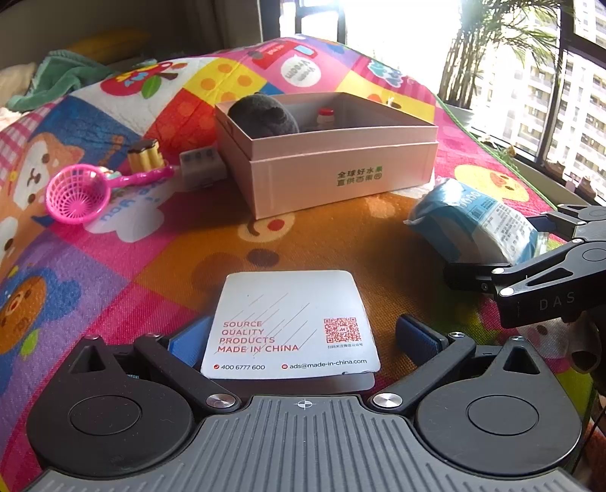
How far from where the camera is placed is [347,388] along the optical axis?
0.369 feet

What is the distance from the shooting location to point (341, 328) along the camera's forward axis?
134mm

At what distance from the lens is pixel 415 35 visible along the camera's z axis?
171.8cm

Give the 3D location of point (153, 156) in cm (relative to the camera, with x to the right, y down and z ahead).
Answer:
(-18.4, -11.3, 29.4)

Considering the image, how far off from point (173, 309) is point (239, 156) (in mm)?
141

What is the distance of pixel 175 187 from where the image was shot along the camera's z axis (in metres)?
0.285

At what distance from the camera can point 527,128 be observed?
1402 mm

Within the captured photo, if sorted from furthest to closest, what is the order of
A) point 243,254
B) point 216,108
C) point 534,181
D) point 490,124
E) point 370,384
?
point 490,124 > point 534,181 > point 216,108 > point 243,254 > point 370,384

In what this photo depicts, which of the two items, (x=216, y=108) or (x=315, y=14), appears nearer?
(x=216, y=108)

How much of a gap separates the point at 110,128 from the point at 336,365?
1.419ft

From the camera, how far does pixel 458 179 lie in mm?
315

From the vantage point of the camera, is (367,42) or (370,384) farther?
(367,42)

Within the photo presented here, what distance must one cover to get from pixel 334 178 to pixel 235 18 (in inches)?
28.44

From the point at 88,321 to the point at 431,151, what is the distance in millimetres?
340

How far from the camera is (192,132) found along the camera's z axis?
0.362 metres

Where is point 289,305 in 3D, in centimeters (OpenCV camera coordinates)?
(-0.9, 2.9, 14.9)

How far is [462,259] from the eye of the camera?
178 mm

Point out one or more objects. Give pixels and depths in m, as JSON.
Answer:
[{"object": "pink toy strainer", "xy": [75, 193], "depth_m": 0.247}]
